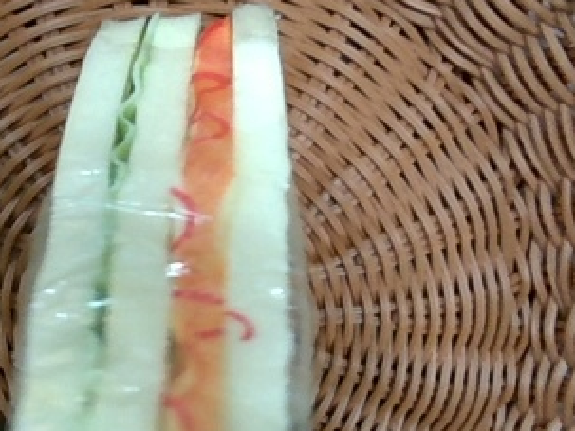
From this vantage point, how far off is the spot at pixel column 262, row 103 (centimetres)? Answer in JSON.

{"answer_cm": 16.5}

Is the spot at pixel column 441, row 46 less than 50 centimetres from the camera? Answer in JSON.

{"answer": true}

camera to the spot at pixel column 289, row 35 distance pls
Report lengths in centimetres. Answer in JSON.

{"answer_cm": 20.7}

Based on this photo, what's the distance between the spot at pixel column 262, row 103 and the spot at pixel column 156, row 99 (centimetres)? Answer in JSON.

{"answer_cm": 2.4}

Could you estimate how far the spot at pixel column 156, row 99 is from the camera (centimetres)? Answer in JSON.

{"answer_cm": 16.6}

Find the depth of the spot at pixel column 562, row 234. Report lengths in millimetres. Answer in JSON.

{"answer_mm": 220}

